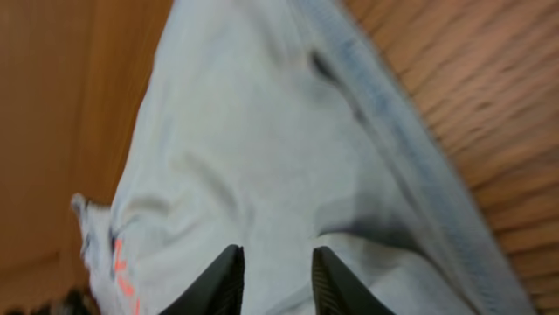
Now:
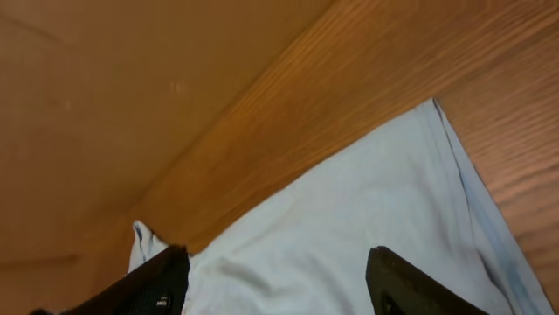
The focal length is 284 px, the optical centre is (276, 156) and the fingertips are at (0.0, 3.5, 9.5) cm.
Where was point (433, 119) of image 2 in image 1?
out of view
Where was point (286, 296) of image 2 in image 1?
[182, 206]
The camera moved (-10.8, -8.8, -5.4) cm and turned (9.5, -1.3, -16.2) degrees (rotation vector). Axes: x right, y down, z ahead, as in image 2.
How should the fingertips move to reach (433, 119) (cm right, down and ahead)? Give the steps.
Same point in image 1: out of view, so can't triangulate
Estimated depth ≈ 23.3 cm
Right of the camera = (x - centre x) · depth / focal length = (433 - 276) · 23.3 / 284 = 12.9 cm
Down from the camera = (y - centre y) · depth / focal length = (119 - 156) · 23.3 / 284 = -3.0 cm
Offset = (right, down, depth) - fingertips = (12.9, -3.0, 23.3) - (0.0, 3.5, 9.5) = (12.9, -6.5, 13.8) cm
Between the fingers? no
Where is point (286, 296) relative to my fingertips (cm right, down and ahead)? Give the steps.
Same point in image 1: (182, 206)
Lens distortion: small
Corrected for the turn = (182, 206) rotated by (-9.5, 1.3, 16.2) degrees = (169, 226)
Parallax in x = 169 - 286 = -117 px
Pixels from centre = 169 - 276 = -107 px
Depth = (focal length · move right - pixels from centre · move ahead) / parallax = (284 · (-10.8) - (-107) · (-5.4)) / (-117) = (-3067.2 - 577.8) / (-117) = -3645 / (-117) = 31.2 cm
Right of the camera = (x - centre x) · depth / focal length = (286 - 276) · 31.2 / 284 = 1.1 cm
Down from the camera = (y - centre y) · depth / focal length = (296 - 156) · 31.2 / 284 = 15.4 cm
Offset = (right, down, depth) - fingertips = (1.1, 15.4, 31.2) - (0.0, 3.5, 9.5) = (1.1, 11.9, 21.7) cm
Between the fingers? no
